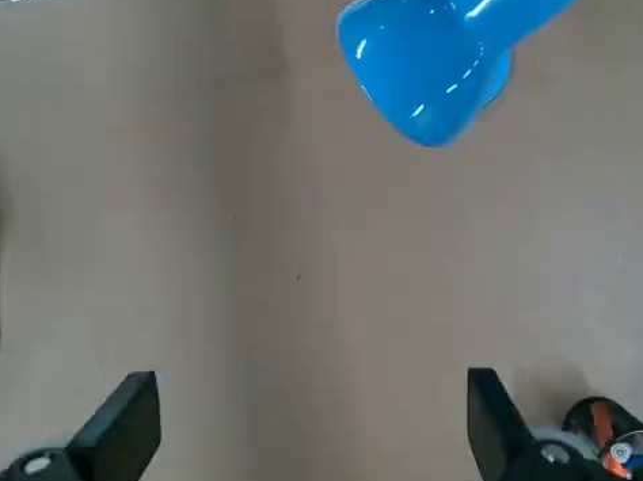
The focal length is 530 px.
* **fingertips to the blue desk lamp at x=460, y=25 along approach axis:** 15 centimetres
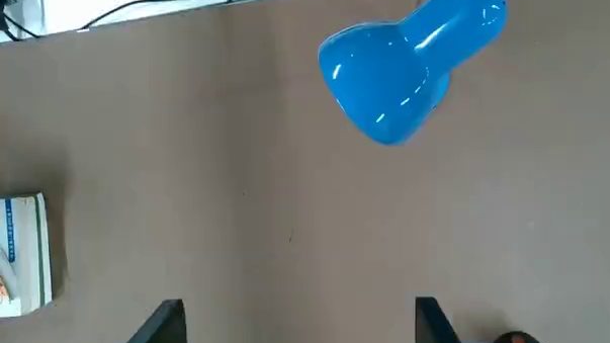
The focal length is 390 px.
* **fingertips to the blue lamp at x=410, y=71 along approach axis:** 15 centimetres
